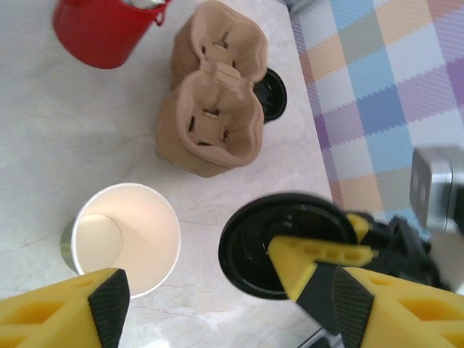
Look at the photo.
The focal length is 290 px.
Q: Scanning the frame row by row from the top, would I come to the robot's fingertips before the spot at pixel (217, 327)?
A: Yes.
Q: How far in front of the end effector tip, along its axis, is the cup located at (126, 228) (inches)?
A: 7.5 in more.
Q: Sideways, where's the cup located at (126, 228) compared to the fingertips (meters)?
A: 0.113 m to the left, roughly.
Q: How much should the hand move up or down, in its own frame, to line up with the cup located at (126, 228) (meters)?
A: The TCP, moving up or down in the gripper's own frame to center on the cup located at (126, 228), needs to go 0.121 m down.
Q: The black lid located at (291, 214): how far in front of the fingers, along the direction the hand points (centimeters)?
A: 8.4 cm along the approach axis.
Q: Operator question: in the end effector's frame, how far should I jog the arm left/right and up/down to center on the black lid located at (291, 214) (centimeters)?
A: Go 4.0 cm to the right and 3.0 cm down.
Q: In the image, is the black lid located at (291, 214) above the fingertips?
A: Yes.
